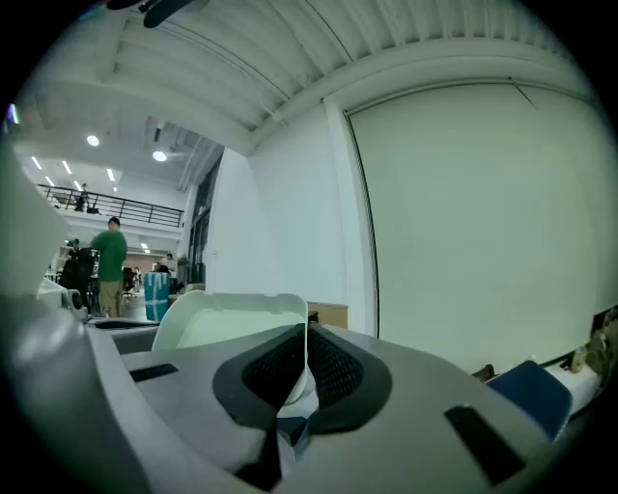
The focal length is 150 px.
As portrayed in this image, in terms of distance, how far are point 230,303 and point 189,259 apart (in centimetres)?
558.4

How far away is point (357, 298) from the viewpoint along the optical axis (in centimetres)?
68.2

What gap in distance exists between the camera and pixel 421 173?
0.743 m

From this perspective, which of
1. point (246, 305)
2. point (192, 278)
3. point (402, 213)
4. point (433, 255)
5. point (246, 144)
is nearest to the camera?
point (246, 305)

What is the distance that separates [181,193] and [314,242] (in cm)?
761.6

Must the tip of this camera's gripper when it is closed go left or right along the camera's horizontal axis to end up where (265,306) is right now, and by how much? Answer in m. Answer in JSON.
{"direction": "left", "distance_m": 0.034}

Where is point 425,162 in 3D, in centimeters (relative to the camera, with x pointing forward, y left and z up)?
(72.5, -77.8, 57.1)

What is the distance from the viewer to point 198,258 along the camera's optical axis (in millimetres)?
3549

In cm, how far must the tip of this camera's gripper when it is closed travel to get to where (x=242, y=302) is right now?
6.2

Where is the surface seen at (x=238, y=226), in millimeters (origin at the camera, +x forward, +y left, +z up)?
(1582, 802, 258)

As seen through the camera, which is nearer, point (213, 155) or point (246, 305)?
point (246, 305)

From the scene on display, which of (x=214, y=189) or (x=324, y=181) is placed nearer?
(x=324, y=181)

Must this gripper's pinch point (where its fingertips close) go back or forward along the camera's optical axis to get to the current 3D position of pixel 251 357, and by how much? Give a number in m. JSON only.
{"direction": "back", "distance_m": 0.051}

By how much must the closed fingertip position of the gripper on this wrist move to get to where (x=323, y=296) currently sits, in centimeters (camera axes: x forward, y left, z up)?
(72.3, -10.0, -23.2)

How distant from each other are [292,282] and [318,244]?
0.324 m

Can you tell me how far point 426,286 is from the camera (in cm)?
67.7

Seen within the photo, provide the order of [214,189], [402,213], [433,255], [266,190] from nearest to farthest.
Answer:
[433,255] → [402,213] → [266,190] → [214,189]

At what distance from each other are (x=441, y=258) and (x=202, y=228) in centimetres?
496.4

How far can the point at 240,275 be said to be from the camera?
4.643ft

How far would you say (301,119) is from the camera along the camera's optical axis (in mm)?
1204

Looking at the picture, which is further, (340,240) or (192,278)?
(192,278)

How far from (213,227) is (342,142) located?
224.4 cm

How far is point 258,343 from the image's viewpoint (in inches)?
2.89

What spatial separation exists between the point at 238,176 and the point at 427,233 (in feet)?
7.350

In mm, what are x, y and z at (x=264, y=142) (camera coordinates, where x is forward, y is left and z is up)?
(1572, 562, 1359)

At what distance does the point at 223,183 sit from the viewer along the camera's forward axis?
2.226 meters

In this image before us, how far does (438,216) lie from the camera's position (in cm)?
67.4
